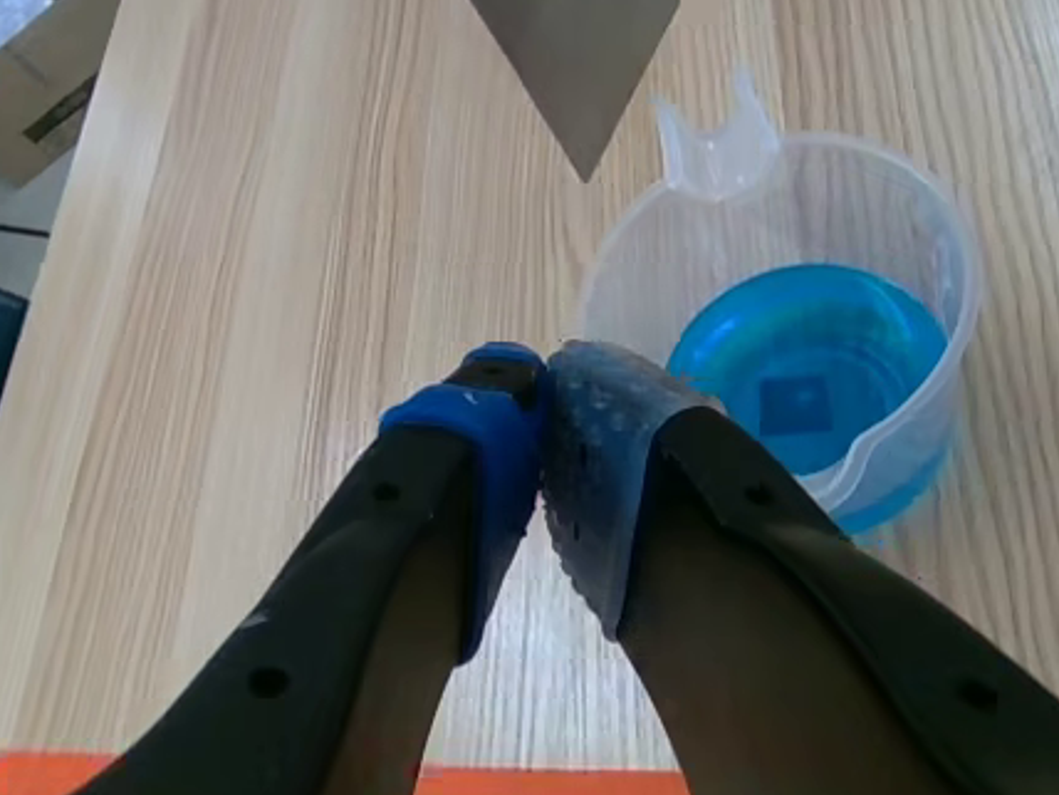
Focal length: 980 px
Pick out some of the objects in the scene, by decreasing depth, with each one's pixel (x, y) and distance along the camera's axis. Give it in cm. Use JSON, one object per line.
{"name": "blue liquid", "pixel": [805, 360], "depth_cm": 29.3}
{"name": "clear plastic cup", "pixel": [825, 288], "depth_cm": 28.5}

